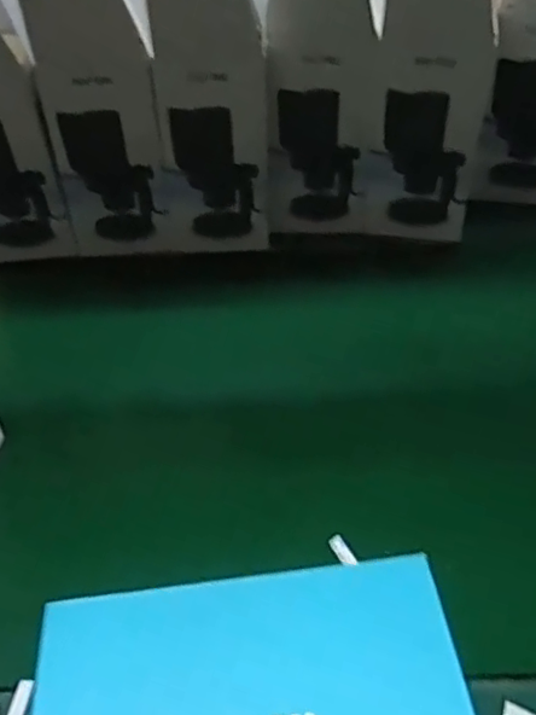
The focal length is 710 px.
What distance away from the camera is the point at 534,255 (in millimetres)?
829

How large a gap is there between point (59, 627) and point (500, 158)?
2.515ft

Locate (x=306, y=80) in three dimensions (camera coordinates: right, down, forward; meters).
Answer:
(0.040, -0.293, 0.732)

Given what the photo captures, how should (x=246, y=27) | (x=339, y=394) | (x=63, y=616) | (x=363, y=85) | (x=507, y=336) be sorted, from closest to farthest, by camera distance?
1. (x=63, y=616)
2. (x=246, y=27)
3. (x=363, y=85)
4. (x=507, y=336)
5. (x=339, y=394)

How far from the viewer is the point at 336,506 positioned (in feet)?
2.835

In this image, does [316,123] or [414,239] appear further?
[414,239]

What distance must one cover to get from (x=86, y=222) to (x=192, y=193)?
129mm

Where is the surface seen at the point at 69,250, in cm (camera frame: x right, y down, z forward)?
(-23.4, -12.6, 82.3)

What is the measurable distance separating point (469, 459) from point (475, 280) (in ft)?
0.689

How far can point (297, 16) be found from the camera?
0.690 m

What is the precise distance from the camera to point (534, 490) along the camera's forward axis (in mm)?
751

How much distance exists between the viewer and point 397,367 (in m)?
0.865

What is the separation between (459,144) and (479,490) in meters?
0.378

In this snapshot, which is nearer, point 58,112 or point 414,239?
point 58,112

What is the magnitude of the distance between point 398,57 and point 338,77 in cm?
6.4

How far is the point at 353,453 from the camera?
0.873 metres

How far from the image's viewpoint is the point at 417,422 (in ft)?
2.765

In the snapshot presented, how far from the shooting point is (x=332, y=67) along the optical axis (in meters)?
0.720

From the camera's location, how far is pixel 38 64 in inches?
27.09

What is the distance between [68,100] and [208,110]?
14.6 cm

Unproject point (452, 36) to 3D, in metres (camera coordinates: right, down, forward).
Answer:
(0.182, -0.316, 0.683)

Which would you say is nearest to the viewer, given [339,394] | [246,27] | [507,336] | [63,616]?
[63,616]

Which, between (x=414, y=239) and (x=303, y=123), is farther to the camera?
(x=414, y=239)
